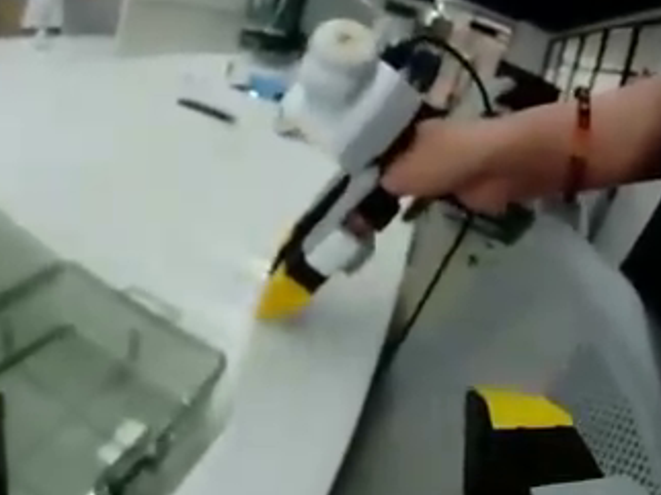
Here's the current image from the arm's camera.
Could you estimate how far the spot at pixel (175, 481) is from the camera? Give it in inches. Digits only.

7.4

Where along the depth axis is the spot at pixel (72, 245), counting from the camera? Give it in inches. Digits only.

12.0

In this image, is the spot at pixel (512, 352) over 5 in away from the camera? Return a boolean.

true

Guess how far the spot at pixel (68, 276) is from the lens. Give it in inches. Digits only.

8.7

depth of the spot at pixel (56, 198)
Give it in inches. Digits only.

13.7

